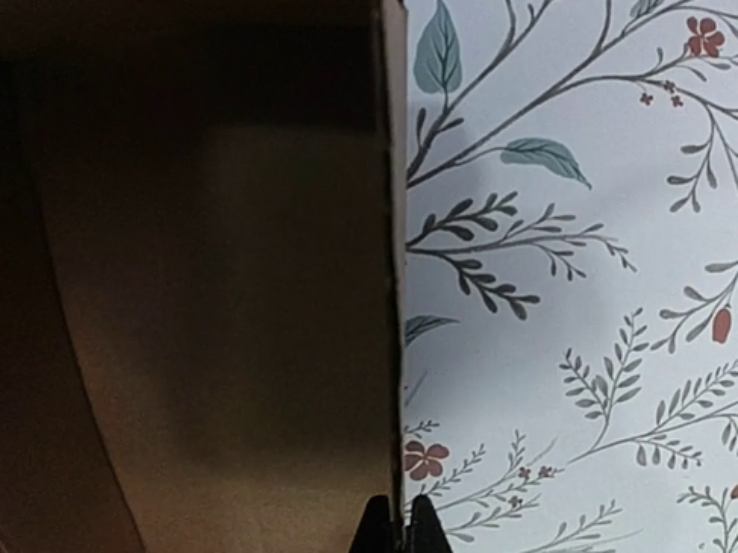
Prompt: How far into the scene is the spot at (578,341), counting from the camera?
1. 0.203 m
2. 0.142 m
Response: 2. 0.142 m

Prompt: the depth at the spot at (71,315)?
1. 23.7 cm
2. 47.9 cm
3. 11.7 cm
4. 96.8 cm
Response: 3. 11.7 cm

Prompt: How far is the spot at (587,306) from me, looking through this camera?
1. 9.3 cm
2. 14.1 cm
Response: 2. 14.1 cm

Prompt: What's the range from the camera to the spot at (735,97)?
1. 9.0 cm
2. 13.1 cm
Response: 2. 13.1 cm

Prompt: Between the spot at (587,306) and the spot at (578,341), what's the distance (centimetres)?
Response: 1.1 cm

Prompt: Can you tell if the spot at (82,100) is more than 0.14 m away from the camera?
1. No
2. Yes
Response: 1. No

